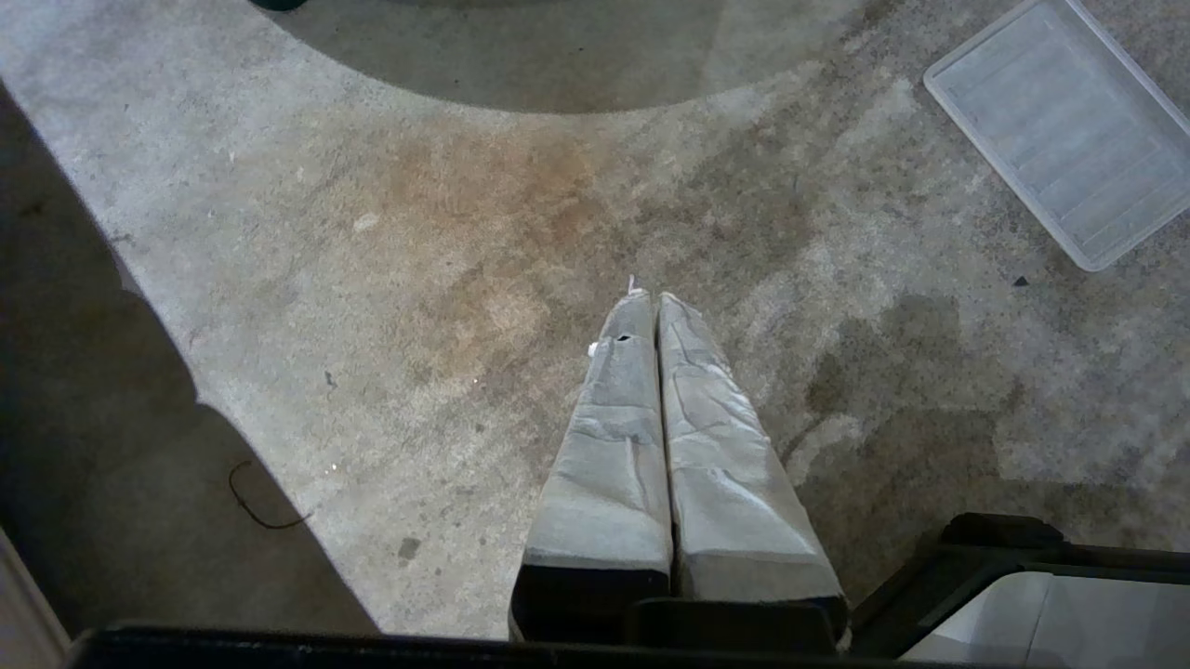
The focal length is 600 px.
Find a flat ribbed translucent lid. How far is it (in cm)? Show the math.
Pixel: (1060, 131)
Opposite edges: (1005, 183), (1141, 68)
Span in pixels = √((1141 − 1005)² + (183 − 68)²) = 178 px
Physical span ≈ 18.7 cm
Distance = focal length × physical span ÷ span in pixels = 600 × 18.7 ÷ 178 = 63.0 cm
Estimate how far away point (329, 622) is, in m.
0.58
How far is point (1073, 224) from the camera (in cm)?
60.2
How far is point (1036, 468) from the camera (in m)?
0.57
